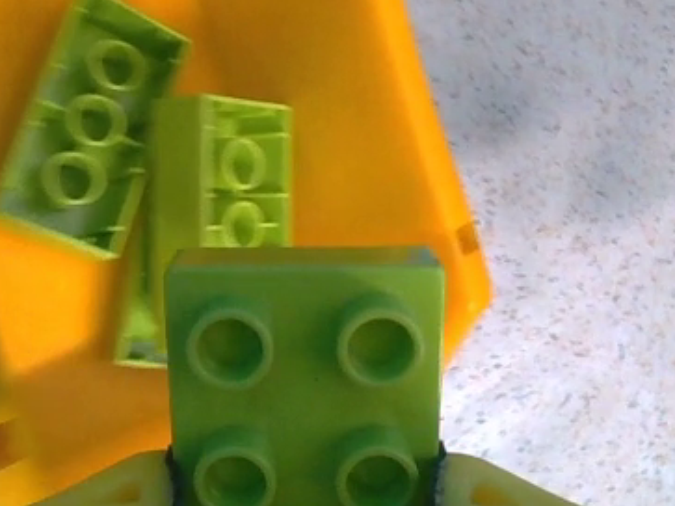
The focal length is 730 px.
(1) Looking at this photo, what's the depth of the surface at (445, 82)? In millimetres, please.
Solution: I'd say 281 mm.
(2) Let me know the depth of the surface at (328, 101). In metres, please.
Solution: About 0.186 m from the camera.
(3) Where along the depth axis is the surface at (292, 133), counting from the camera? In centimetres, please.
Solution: Roughly 19.7 cm from the viewpoint.
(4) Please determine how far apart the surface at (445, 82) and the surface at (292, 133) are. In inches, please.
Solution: About 4.2 in, straight-line.
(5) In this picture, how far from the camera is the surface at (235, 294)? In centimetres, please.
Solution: Around 8.1 cm.
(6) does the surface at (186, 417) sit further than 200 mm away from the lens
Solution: Nope
